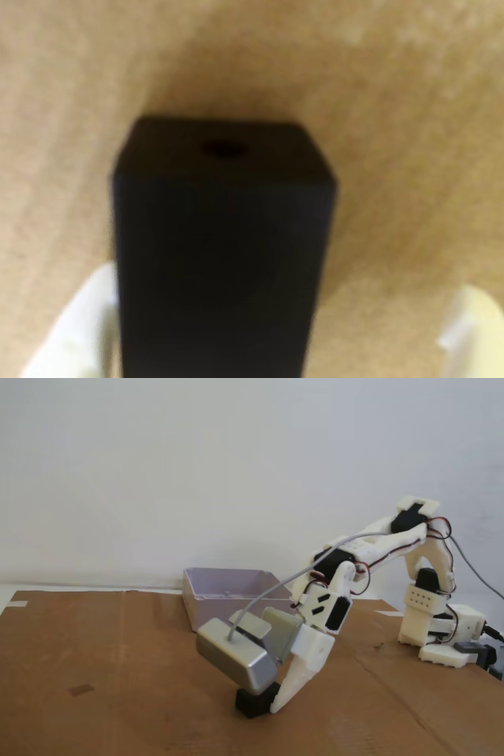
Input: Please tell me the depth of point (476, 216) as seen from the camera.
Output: About 0.120 m.
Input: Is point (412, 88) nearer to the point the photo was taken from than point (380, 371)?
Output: Yes.
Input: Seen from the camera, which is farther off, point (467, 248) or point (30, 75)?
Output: Point (467, 248).
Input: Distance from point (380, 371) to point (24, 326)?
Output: About 0.055 m.
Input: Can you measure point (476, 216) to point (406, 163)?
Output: About 0.015 m.
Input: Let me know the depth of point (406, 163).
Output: About 0.113 m.
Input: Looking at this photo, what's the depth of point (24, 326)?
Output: About 0.119 m.
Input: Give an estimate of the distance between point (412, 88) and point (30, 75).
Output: About 0.047 m.
